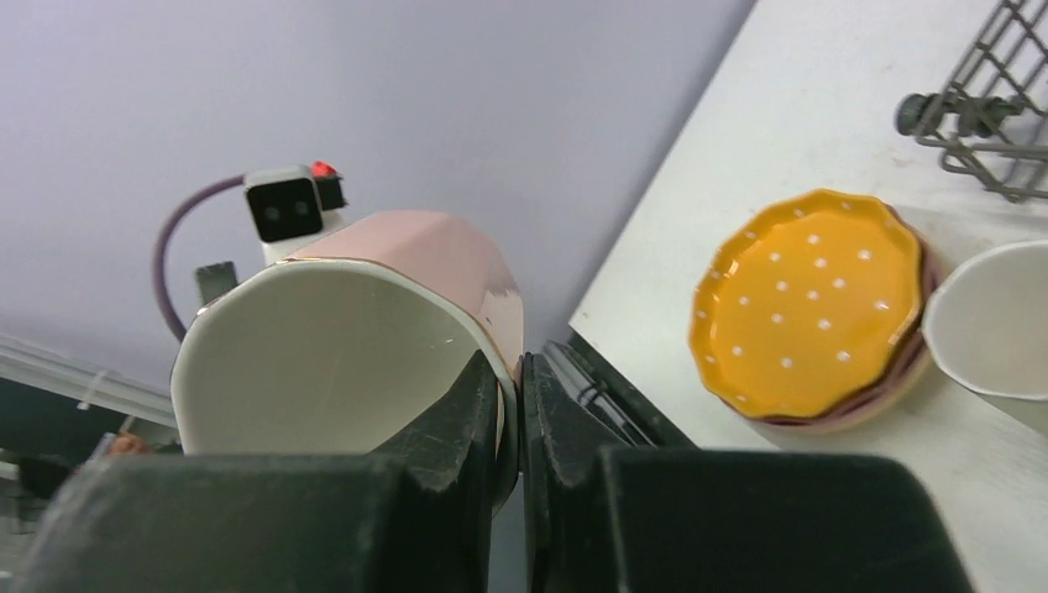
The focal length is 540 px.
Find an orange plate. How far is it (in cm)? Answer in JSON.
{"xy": [810, 299], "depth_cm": 42.9}
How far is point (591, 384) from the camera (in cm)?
72.5
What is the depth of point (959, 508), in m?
0.33
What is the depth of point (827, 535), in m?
0.03
